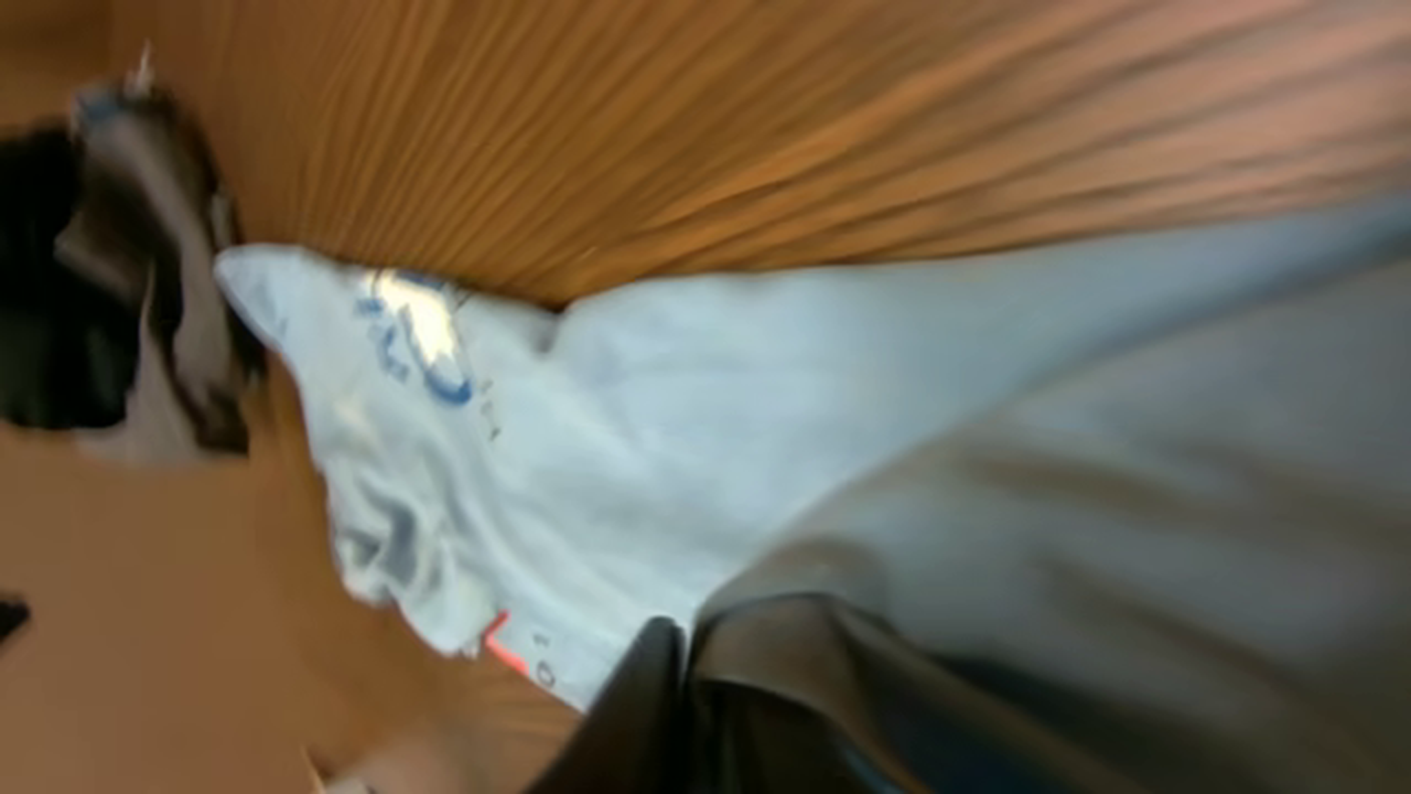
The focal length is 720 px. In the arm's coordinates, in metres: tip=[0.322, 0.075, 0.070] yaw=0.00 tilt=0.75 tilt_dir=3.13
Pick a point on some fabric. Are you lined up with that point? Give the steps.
Fabric: at (576, 455)
Going straight down, the gripper lands at: (955, 454)
Offset right in the image ≈ -0.130 m
Offset up in the image ≈ -0.049 m
Image right, in the arm's axes = (cos(yaw), sin(yaw)) = (cos(0.00), sin(0.00)) = (1.000, 0.000)
Image up, in the arm's axes = (-sin(yaw), cos(yaw)) = (0.000, 1.000)
Move = offset right · image right + offset up · image up = -0.130 · (1.000, 0.000) + (-0.049) · (0.000, 1.000) = (-0.130, -0.049) m
Target = tip + move = (0.322, 0.075) + (-0.130, -0.049) = (0.192, 0.026) m
Distance to move = √((-0.130)² + (-0.049)²) = 0.139 m
Lined up (within 0.02 m)? 0.139 ≥ 0.02, so no
